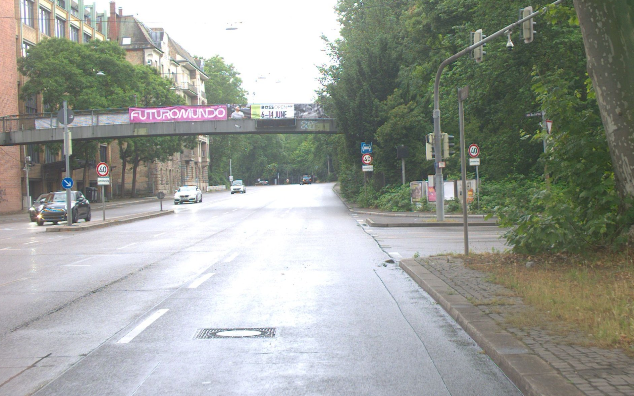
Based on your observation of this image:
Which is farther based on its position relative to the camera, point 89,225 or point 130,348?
point 89,225

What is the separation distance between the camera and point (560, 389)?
7766mm

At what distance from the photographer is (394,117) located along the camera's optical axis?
194 ft

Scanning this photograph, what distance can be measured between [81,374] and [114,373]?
1.01 ft

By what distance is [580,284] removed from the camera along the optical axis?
49.1 ft

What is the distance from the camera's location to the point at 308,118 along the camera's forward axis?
71.5 metres

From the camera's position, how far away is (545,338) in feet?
33.5

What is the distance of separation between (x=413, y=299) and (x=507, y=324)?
167 inches

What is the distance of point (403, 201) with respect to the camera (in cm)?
5447

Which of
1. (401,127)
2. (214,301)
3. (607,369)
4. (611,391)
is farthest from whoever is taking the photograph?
(401,127)

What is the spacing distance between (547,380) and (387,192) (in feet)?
167

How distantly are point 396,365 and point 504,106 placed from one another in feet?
175

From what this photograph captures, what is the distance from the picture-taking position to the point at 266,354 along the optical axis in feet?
33.9

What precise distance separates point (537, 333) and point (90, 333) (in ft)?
15.3

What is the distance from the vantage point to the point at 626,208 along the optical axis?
20.4 metres

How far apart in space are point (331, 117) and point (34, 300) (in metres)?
56.3

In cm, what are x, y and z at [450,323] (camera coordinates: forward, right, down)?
(1227, 142, 133)

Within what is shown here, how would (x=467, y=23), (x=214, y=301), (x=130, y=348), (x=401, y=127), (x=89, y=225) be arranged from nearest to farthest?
(x=130, y=348) → (x=214, y=301) → (x=89, y=225) → (x=401, y=127) → (x=467, y=23)

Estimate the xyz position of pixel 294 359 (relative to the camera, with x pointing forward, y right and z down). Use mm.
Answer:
(9995, -201, 1398)

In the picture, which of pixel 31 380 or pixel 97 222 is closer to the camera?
pixel 31 380

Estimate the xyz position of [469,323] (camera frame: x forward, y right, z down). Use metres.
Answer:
(11.90, 1.58, 1.29)

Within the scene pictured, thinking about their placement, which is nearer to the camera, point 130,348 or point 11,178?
point 130,348

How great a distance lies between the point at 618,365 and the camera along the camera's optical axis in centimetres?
867
